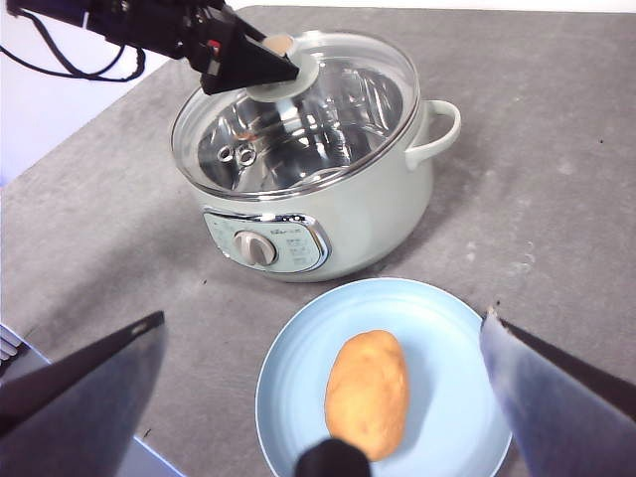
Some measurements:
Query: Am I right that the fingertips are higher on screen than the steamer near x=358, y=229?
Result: No.
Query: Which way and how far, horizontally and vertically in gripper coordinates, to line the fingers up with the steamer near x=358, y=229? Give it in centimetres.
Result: Go 2.9 cm to the right and 6.2 cm down.
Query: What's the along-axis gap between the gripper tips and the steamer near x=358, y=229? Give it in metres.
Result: Approx. 0.251 m.
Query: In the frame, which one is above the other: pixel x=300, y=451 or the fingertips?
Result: The fingertips appear above pixel x=300, y=451 in the frame.
